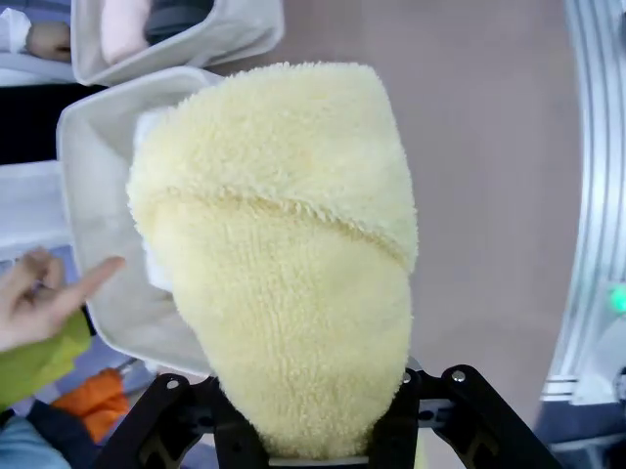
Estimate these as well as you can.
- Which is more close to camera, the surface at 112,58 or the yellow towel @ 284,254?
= yellow towel @ 284,254
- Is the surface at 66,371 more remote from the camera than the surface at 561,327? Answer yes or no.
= Yes
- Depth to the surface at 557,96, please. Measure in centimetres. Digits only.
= 27.3
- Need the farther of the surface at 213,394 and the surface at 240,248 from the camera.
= surface at 213,394
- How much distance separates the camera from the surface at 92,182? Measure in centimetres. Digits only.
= 35.2
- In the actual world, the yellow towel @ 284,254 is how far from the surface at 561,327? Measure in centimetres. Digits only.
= 39.7
